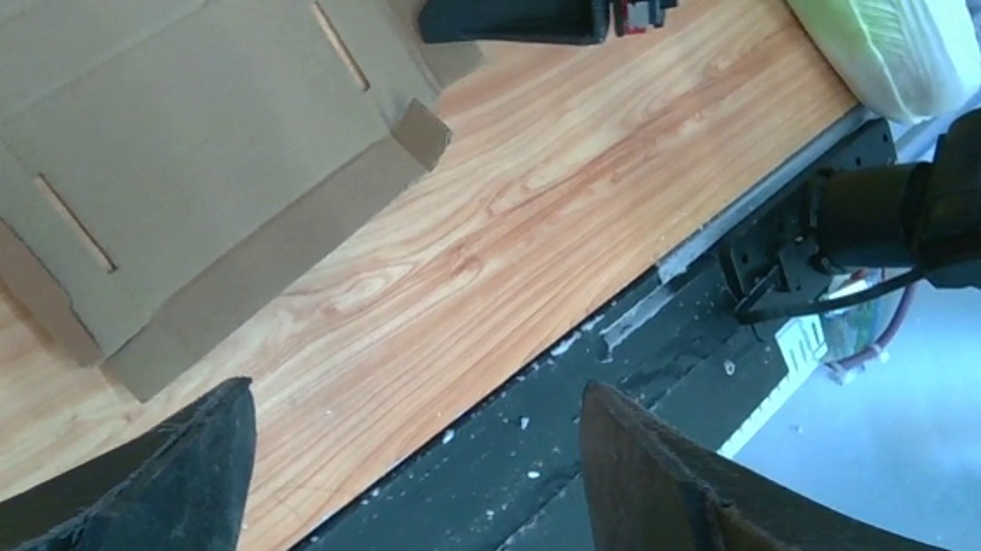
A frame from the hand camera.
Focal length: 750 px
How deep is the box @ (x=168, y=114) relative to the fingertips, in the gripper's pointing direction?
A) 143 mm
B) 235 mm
A) 143 mm
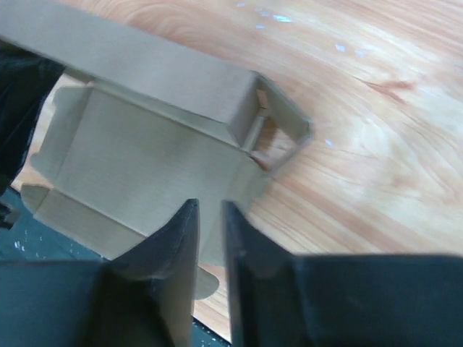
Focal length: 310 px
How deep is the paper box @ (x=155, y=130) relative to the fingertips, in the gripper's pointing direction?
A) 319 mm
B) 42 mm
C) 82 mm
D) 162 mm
C) 82 mm
